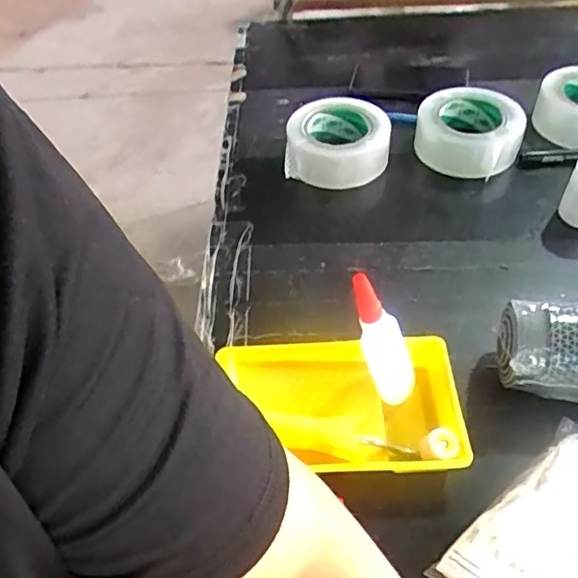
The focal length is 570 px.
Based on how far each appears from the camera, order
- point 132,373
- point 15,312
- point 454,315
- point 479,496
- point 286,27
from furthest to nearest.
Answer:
1. point 286,27
2. point 454,315
3. point 479,496
4. point 132,373
5. point 15,312

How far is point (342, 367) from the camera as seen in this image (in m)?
0.51

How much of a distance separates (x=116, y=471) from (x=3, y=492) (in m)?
0.04

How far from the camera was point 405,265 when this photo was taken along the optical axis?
614 mm

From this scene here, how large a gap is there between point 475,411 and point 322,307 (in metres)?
0.18

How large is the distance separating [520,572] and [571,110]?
1.780 feet

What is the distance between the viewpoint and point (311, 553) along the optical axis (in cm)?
25.2

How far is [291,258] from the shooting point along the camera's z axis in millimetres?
630

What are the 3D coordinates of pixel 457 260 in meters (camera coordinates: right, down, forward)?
(0.180, -0.031, 0.610)

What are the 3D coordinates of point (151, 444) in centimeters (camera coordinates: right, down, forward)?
(-4.9, 5.5, 20.3)

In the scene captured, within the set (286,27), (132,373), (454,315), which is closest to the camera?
(132,373)

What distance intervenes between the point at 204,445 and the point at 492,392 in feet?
1.19

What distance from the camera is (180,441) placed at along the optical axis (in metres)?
0.21

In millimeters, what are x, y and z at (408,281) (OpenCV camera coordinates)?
(126, -7, 600)

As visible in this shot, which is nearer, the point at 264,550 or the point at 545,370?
the point at 264,550

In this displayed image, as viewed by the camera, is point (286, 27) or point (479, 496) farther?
point (286, 27)

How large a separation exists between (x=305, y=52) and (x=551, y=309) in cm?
70.9

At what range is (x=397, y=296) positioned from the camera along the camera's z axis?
58.6 cm

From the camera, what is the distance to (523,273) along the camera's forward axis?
587 millimetres

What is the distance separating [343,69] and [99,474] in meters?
0.86

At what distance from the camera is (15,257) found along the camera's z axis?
0.16 m

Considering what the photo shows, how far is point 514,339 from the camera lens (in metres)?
0.47

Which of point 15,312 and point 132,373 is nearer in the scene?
point 15,312
